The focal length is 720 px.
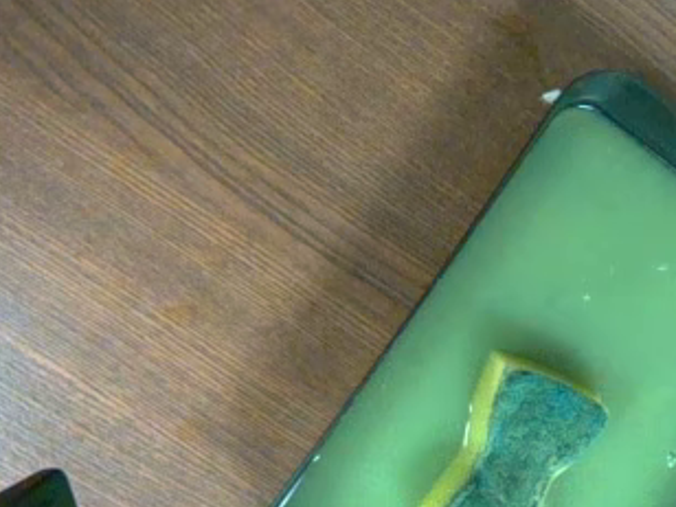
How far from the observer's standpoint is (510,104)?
0.33 m

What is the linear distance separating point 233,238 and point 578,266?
16.0cm

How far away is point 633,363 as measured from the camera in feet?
1.07

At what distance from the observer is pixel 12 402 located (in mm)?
329

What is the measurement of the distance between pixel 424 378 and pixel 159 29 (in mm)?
198

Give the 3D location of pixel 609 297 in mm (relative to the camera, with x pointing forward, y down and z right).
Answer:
(325, 21, 129)

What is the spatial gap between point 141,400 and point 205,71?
0.491 ft

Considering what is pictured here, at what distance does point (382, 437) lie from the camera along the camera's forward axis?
0.33 metres

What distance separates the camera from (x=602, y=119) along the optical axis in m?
0.33

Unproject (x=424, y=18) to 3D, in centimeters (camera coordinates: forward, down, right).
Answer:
(33.3, -11.1, 4.1)

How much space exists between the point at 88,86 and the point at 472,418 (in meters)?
0.23

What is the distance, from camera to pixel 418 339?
0.33 m

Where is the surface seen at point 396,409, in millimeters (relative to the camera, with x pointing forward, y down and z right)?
(325, 71, 27)

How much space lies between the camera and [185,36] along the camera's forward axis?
332 mm

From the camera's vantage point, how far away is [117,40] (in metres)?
0.33

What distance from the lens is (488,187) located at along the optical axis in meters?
0.33

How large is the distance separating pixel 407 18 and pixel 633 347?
189mm

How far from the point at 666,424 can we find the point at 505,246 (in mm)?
116
